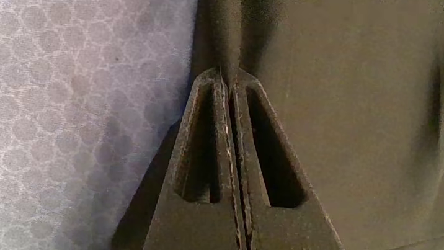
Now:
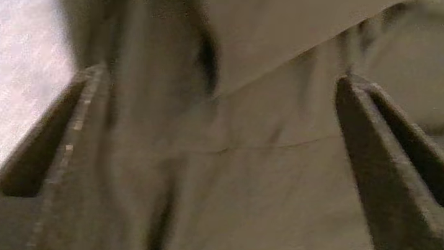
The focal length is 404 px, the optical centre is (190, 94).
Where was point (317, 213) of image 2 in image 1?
out of view
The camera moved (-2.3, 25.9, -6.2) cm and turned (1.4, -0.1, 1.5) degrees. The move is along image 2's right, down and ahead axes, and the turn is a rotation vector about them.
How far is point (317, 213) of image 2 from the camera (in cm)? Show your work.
Same point in image 1: out of view, so can't triangulate
Estimated depth ≈ 27.5 cm
